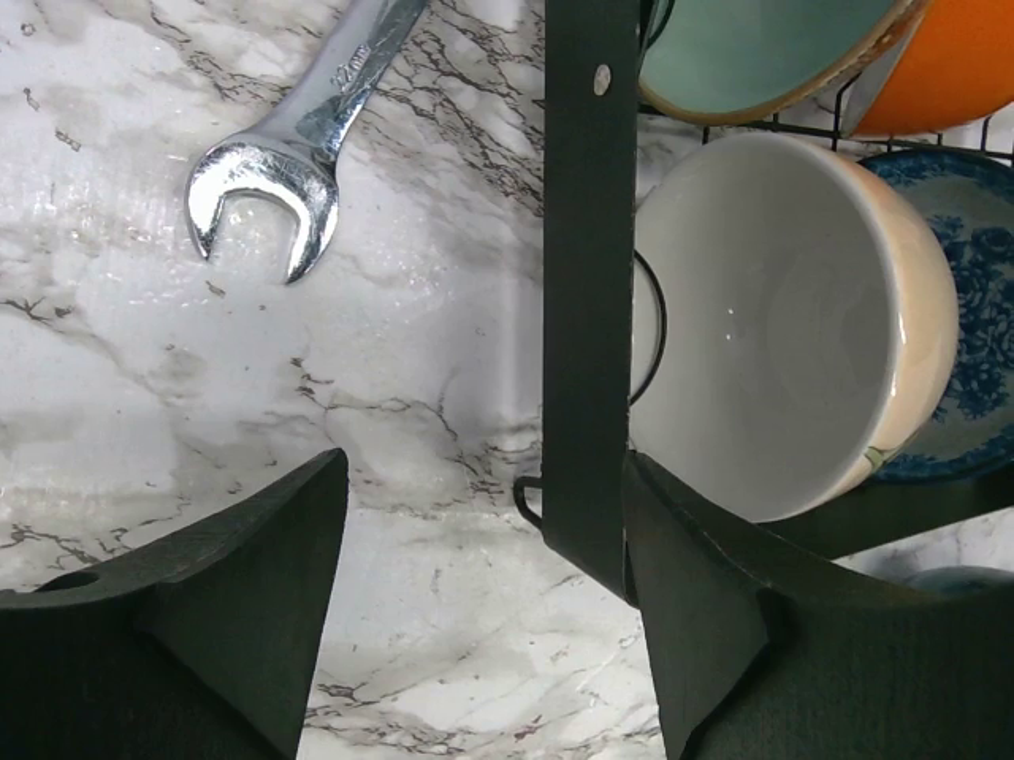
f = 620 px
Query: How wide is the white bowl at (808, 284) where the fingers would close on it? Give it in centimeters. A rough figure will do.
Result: 9 cm.
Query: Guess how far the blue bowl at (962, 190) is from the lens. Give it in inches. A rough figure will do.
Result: 8 in.
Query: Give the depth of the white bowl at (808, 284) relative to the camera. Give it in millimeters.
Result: 176 mm.
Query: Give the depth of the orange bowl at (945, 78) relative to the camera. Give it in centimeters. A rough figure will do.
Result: 20 cm.
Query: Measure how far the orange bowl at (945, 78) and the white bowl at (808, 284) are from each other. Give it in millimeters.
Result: 94 mm.
